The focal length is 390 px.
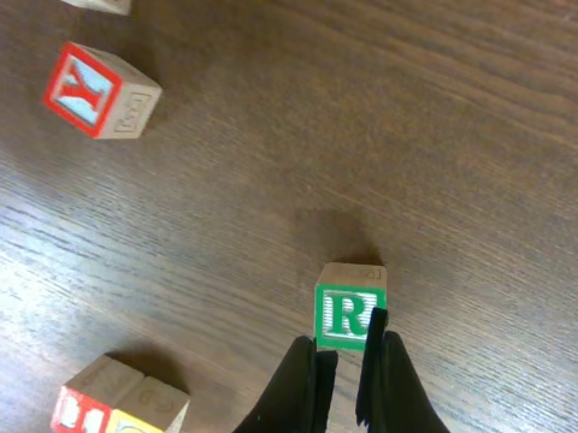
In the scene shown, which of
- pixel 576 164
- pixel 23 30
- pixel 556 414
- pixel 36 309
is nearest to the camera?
pixel 576 164

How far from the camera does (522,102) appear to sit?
0.16 metres

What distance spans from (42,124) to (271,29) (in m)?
0.13

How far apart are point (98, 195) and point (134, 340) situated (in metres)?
0.09

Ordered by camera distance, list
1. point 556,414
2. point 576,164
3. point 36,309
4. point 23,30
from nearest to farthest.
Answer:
1. point 576,164
2. point 556,414
3. point 23,30
4. point 36,309

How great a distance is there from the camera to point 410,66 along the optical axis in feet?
0.55

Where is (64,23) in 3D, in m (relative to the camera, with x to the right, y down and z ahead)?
(-0.111, -0.096, 0.202)

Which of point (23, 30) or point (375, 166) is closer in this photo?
point (375, 166)

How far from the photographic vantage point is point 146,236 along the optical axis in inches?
8.52

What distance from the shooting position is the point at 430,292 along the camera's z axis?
7.31 inches

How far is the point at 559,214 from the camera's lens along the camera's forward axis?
16.4cm

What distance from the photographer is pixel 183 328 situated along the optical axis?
0.22 meters

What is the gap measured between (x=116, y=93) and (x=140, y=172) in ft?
0.16

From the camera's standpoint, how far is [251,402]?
0.732 ft

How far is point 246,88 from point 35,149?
0.12 metres

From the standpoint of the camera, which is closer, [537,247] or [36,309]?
[537,247]

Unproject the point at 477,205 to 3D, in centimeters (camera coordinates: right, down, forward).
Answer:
(8.7, -0.5, 17.2)

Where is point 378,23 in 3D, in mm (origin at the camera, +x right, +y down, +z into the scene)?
(39, -84, 167)

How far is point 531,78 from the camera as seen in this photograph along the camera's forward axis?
156mm

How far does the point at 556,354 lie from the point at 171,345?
202mm

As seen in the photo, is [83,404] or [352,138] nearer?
[352,138]

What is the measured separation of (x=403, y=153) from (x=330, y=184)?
0.122 ft

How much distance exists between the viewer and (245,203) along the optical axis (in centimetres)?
19.9
